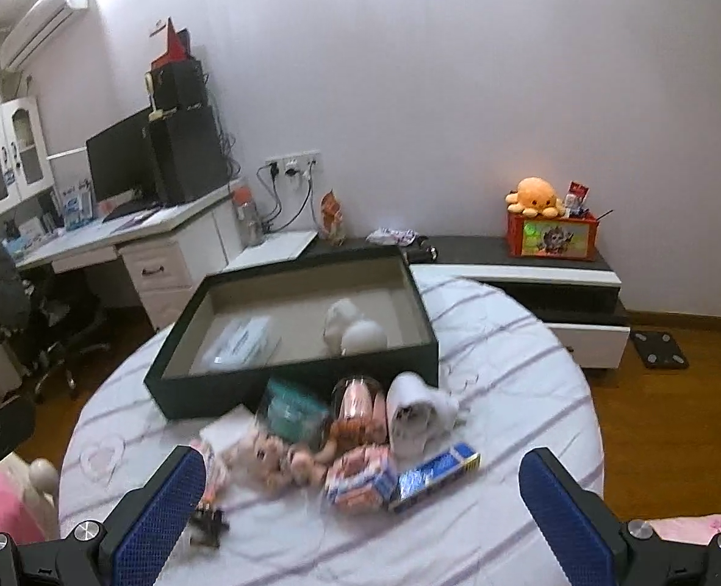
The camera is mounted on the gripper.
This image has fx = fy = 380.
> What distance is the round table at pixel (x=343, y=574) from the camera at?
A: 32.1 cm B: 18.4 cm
B
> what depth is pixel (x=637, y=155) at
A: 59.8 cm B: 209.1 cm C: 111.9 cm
C
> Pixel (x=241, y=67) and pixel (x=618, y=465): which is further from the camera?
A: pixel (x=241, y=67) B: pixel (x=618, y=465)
A
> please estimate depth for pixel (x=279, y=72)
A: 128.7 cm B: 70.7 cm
A
